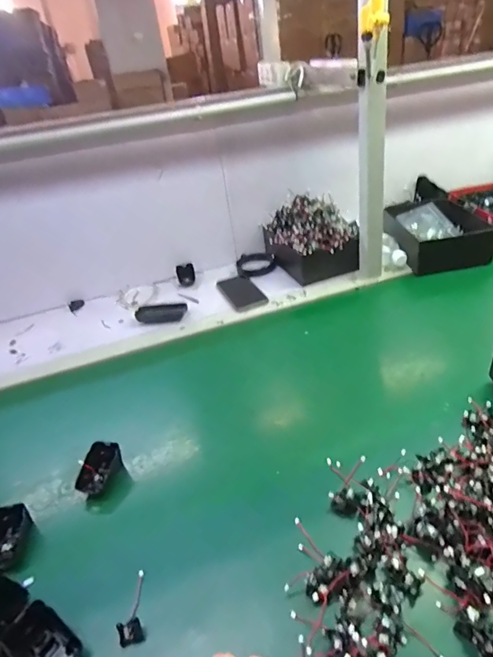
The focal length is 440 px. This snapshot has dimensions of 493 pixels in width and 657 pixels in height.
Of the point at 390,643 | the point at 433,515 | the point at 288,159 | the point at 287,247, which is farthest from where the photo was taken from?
the point at 288,159

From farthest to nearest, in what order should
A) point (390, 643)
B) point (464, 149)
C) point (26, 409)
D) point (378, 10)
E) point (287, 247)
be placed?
1. point (464, 149)
2. point (287, 247)
3. point (26, 409)
4. point (378, 10)
5. point (390, 643)

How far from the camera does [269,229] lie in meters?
1.084

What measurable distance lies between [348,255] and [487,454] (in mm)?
551

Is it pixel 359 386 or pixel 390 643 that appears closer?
pixel 390 643

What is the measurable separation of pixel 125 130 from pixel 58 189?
0.767 ft

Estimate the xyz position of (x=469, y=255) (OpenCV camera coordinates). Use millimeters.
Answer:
(512, -169, 969)

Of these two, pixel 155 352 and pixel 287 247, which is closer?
pixel 155 352

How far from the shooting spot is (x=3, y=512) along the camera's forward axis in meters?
0.582

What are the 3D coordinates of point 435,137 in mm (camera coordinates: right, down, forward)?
(569, -576, 1250)

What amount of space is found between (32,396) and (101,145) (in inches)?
23.05

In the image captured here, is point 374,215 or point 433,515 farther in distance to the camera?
point 374,215

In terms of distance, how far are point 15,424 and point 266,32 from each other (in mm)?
1195

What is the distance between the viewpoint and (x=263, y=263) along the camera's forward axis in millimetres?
1085

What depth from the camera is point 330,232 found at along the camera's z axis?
963mm

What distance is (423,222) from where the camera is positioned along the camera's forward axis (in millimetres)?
1087

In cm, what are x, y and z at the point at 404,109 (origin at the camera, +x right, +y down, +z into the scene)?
(44.0, -60.8, 115.2)

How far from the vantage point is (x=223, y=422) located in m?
0.756

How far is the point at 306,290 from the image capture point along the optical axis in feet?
3.224

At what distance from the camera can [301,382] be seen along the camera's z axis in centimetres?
77.5

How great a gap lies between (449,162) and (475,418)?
102.8 cm

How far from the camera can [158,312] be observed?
96.5 cm

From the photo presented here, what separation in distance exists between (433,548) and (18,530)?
0.489 metres
